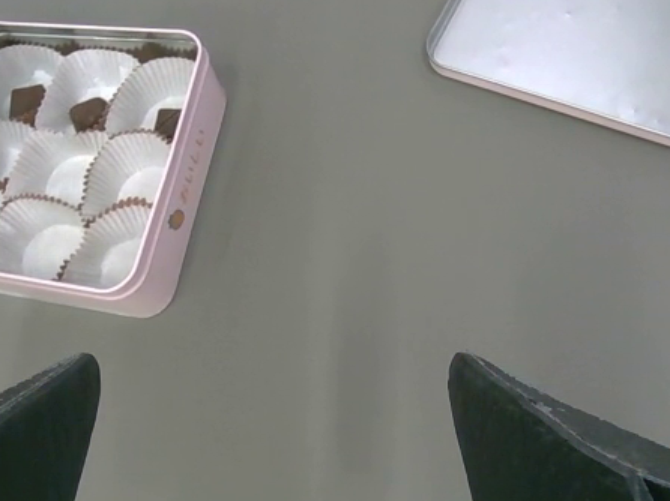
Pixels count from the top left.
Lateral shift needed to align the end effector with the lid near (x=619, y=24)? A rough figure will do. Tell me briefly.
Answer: Around 22 centimeters right.
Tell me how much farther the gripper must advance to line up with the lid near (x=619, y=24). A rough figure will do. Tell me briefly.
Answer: 29 centimeters along the approach axis.
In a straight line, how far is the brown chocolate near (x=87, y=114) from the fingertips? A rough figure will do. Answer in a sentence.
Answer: I'd put it at 33 centimeters.
